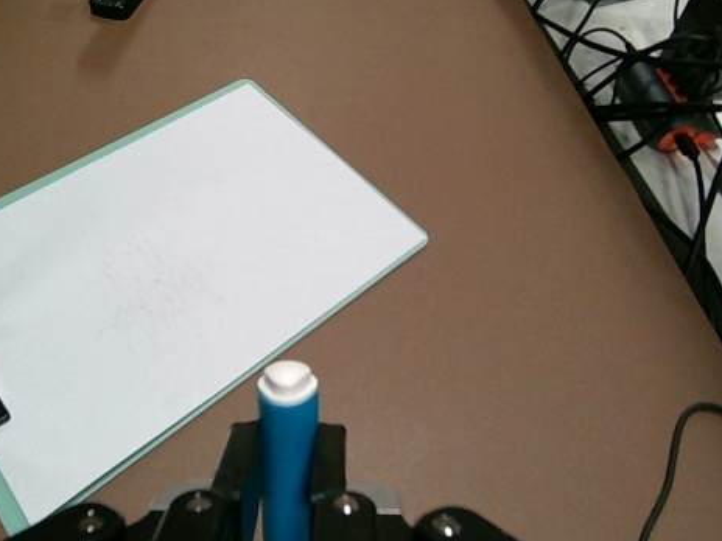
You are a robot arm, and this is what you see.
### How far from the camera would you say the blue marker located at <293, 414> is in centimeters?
The estimated depth of the blue marker located at <293, 414> from the camera is 15.1 cm.

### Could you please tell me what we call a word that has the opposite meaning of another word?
A word with the opposite meaning of another is called an antonym.

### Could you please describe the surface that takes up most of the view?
It is a plain, flat brown surface.

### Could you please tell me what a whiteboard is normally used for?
It is normally used for writing or drawing things that can be wiped off later.

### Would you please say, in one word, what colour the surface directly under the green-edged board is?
Brown

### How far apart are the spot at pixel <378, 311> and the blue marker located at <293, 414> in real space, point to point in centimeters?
The spot at pixel <378, 311> and the blue marker located at <293, 414> sit about 24.9 cm from each other.

